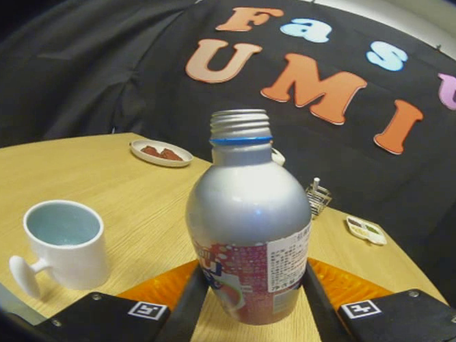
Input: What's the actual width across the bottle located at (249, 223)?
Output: 6.4 centimeters
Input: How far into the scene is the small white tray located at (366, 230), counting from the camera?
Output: 71.1 centimeters
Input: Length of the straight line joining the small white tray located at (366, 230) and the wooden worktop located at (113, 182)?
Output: 81.9 centimeters
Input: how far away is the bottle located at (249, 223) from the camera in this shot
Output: 9.5 centimeters
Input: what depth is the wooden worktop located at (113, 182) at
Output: 42.2 centimeters
